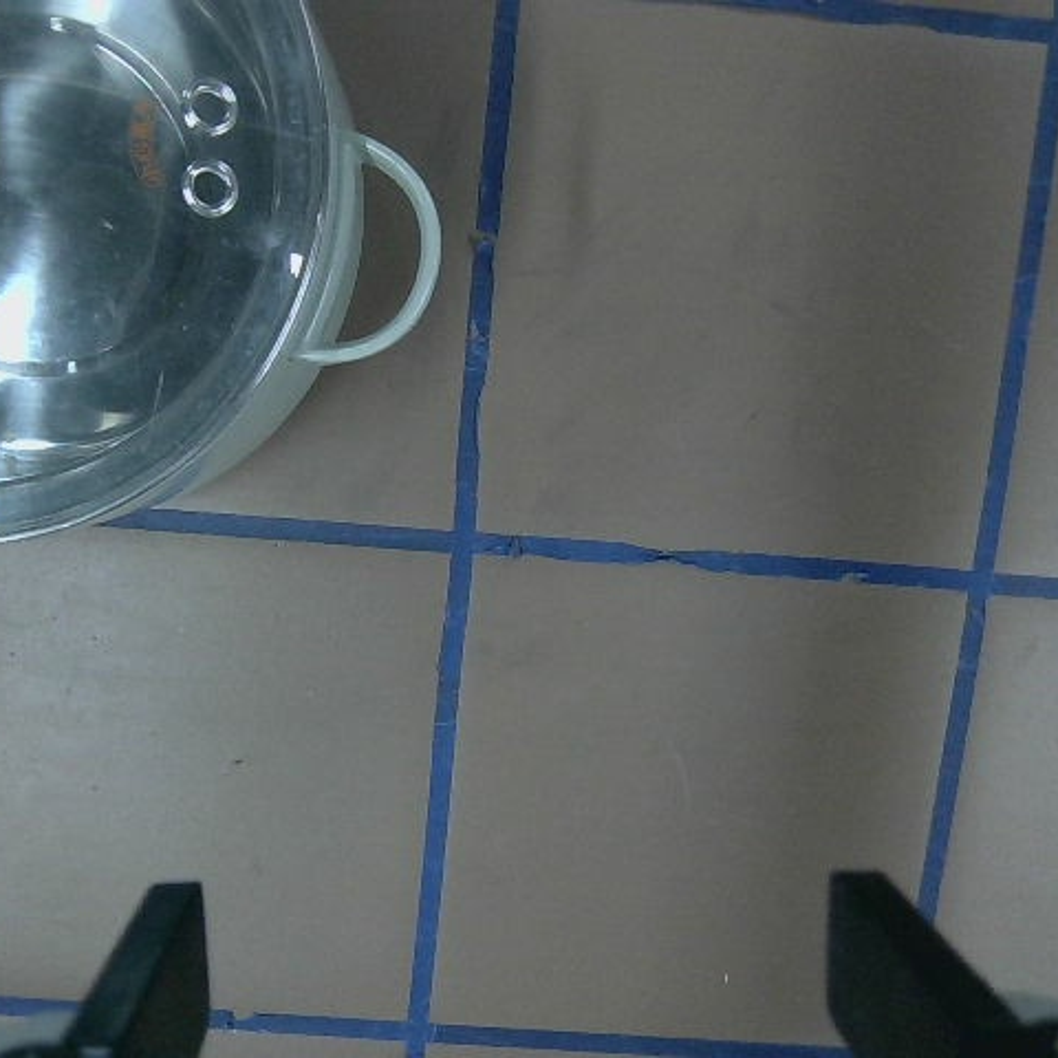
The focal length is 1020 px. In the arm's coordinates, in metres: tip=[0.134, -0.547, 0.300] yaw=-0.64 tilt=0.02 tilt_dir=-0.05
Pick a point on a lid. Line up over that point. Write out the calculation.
Lid: at (56, 364)
Going straight down, the gripper lands at: (453, 603)
Offset right in the image ≈ -0.146 m
Offset up in the image ≈ 0.103 m
Image right, in the arm's axes = (cos(yaw), sin(yaw)) = (cos(-0.64), sin(-0.64)) = (0.802, -0.597)
Image up, in the arm's axes = (-sin(yaw), cos(yaw)) = (0.597, 0.802)
Move = offset right * image right + offset up * image up = -0.146 * (0.802, -0.597) + 0.103 * (0.597, 0.802) = (-0.056, 0.170) m
Goal = tip + move = (0.134, -0.547) + (-0.056, 0.170) = (0.078, -0.377) m
Length of the move = sqrt((-0.056)^2 + 0.170^2) = 0.179 m
Lined up to begin with (within 0.02 m)? 0.179 >= 0.02, so no
